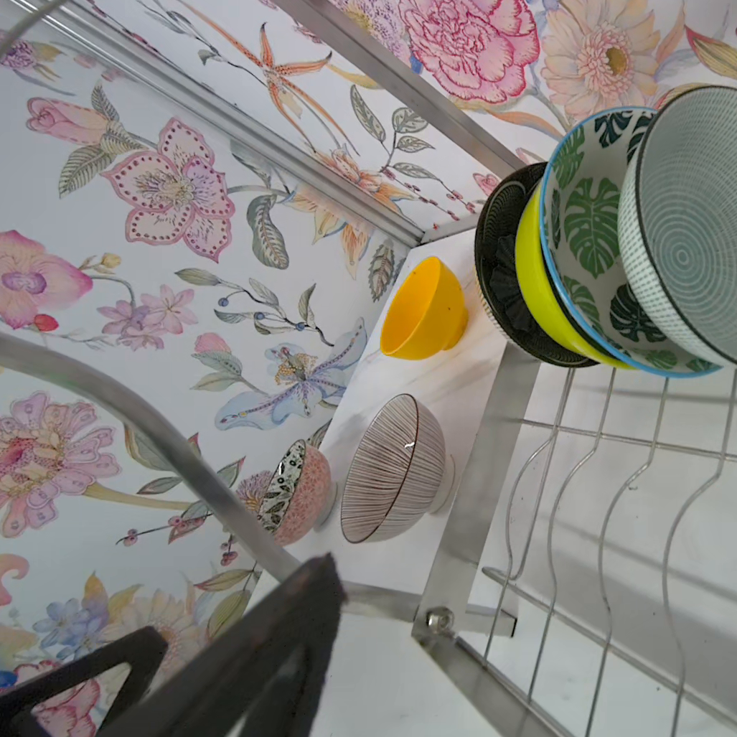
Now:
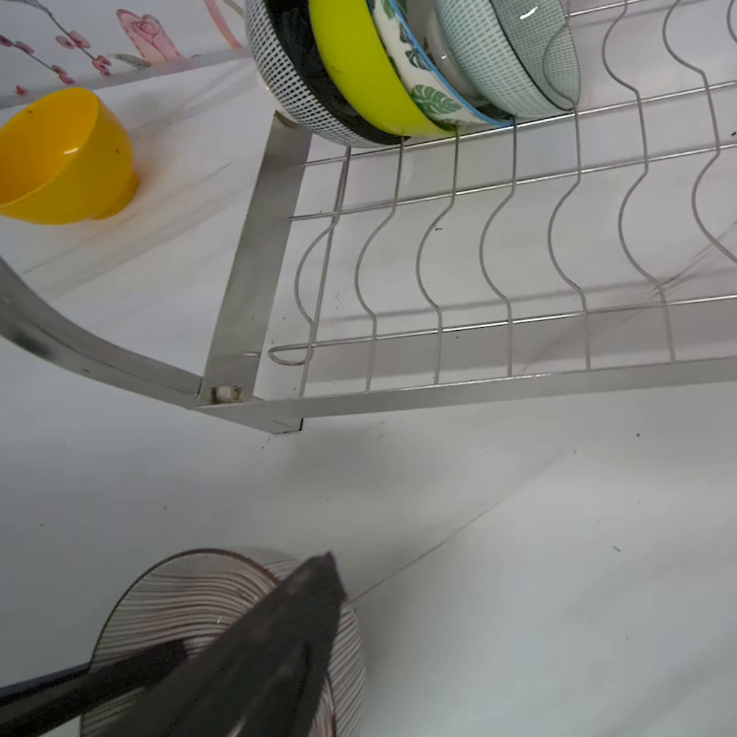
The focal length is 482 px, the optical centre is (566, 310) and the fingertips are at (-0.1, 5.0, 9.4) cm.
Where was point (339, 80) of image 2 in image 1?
[527, 303]
